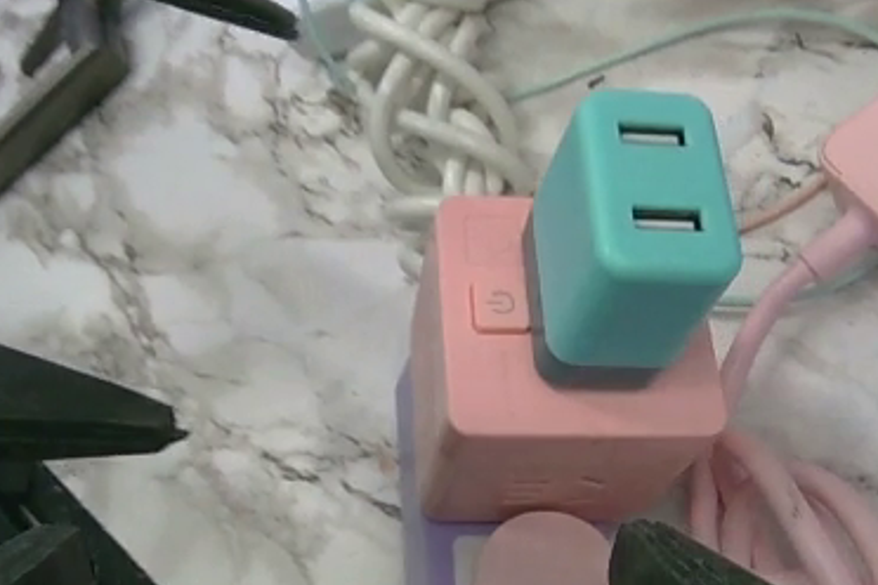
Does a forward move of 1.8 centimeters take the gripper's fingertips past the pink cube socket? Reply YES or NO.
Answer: NO.
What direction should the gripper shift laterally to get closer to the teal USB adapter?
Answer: Right.
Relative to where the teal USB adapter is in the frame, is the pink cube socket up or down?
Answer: Down.
